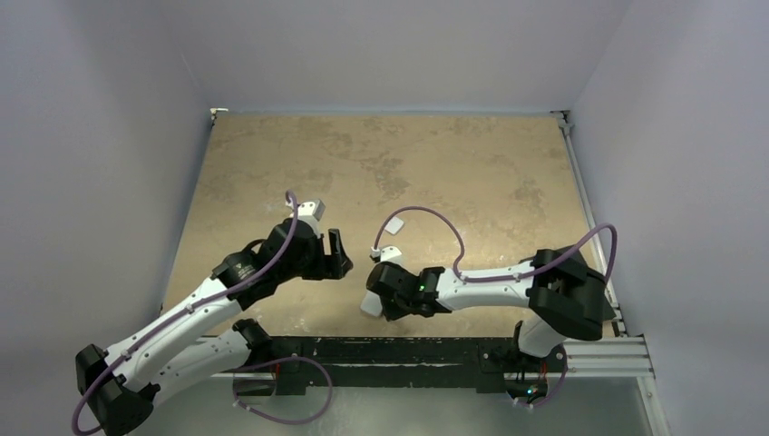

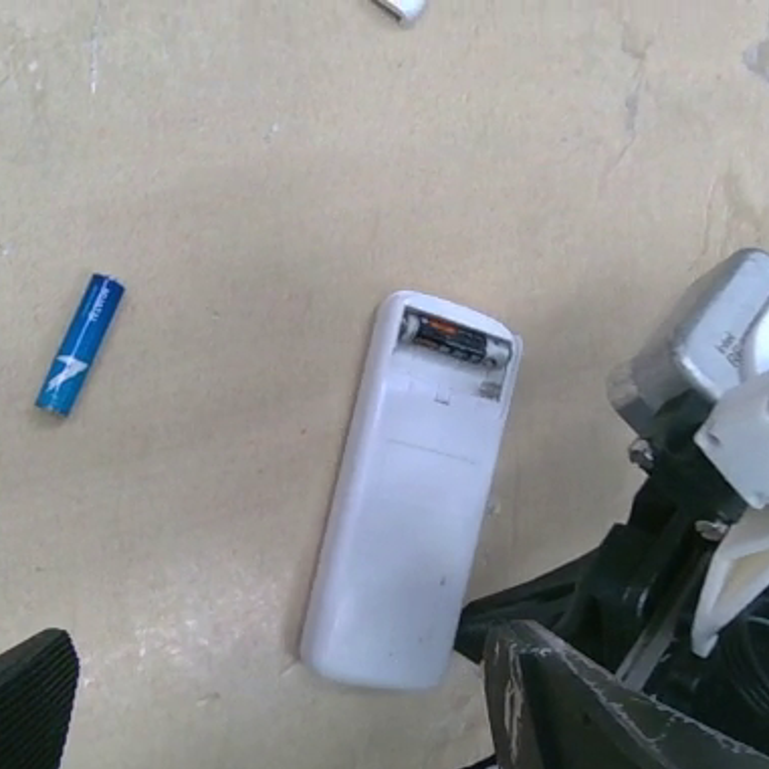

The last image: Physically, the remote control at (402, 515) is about 5.3in in length.
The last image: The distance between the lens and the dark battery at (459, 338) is 11.5in.
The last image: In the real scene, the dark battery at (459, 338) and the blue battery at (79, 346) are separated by 4.9in, point to point.
